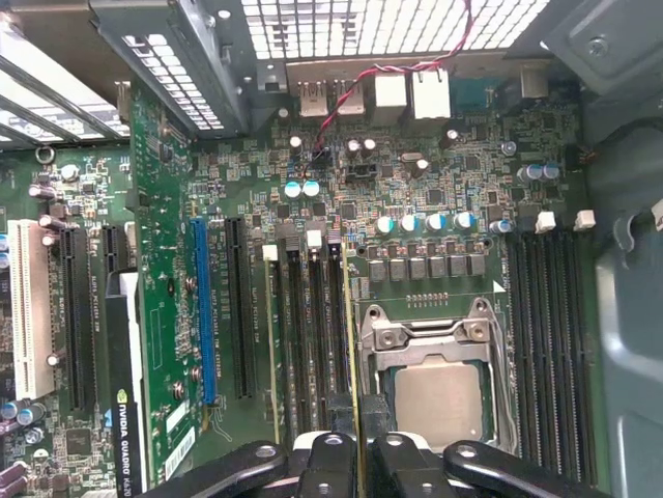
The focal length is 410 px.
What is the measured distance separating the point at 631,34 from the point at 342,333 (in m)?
0.17

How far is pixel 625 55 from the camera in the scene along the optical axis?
14.8 cm

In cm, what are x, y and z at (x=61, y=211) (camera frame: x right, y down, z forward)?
(-13.6, -2.2, 20.6)

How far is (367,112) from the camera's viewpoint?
20.2 centimetres

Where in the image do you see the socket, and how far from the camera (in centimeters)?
(440, 385), 20.4 centimeters

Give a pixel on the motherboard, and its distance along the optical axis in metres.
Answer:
(167,310), 0.159 metres

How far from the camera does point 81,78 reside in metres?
0.14

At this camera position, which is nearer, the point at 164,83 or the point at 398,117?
the point at 164,83

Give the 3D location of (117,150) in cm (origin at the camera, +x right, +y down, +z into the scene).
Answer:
(-11.0, -5.4, 21.1)

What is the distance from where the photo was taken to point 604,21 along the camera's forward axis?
14.2 centimetres

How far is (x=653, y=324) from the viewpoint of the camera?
0.19 meters

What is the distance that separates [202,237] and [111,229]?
0.04 m

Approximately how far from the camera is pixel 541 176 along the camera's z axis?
8.35 inches

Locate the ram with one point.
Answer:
(352, 342)

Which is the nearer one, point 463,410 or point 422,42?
point 422,42

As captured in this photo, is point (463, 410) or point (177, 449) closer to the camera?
point (177, 449)

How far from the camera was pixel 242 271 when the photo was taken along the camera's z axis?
207 mm

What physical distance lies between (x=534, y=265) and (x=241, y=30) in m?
0.17

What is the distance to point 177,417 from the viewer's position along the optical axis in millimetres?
161

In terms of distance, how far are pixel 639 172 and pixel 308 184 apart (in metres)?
0.15
